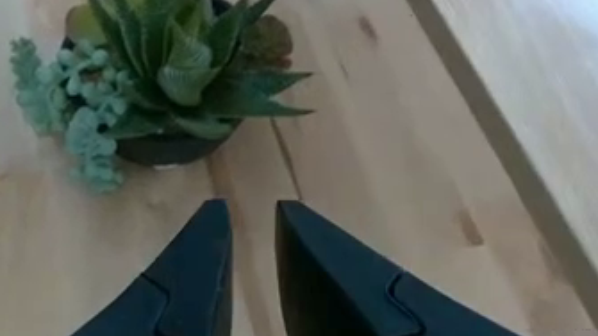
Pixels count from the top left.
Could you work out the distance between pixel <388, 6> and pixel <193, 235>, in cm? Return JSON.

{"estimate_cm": 34.2}

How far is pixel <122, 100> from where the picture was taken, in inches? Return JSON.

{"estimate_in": 9.6}

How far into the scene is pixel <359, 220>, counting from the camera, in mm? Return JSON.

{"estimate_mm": 319}

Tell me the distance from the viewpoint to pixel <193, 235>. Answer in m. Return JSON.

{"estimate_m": 0.088}

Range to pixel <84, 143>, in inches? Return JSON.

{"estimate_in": 10.0}

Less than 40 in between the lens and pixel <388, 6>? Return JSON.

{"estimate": true}

